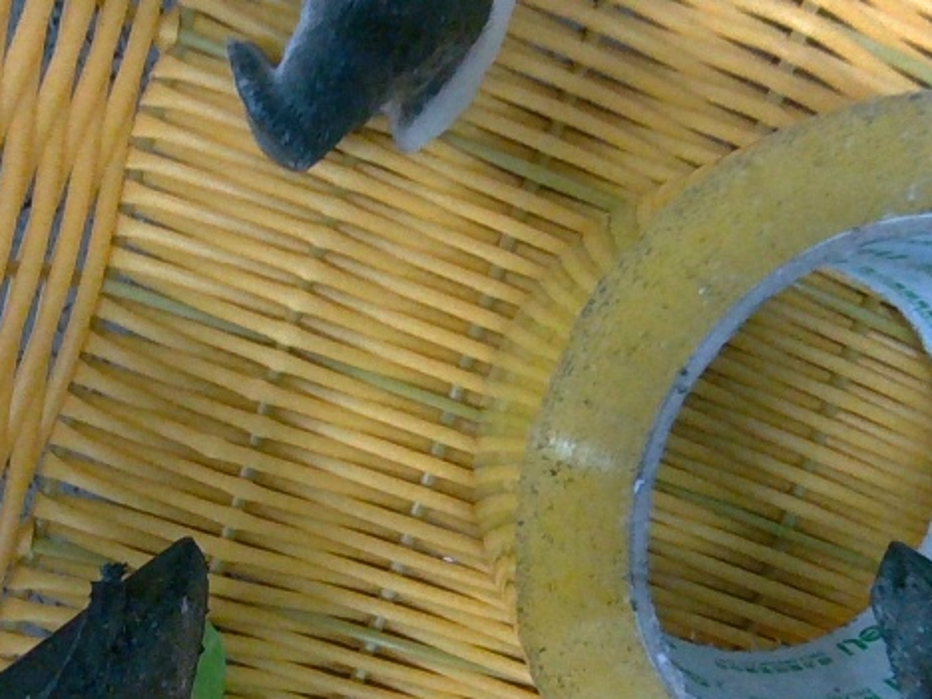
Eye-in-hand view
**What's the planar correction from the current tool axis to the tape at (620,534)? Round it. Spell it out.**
right one centimetre; up one centimetre

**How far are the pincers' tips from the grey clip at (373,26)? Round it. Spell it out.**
seven centimetres

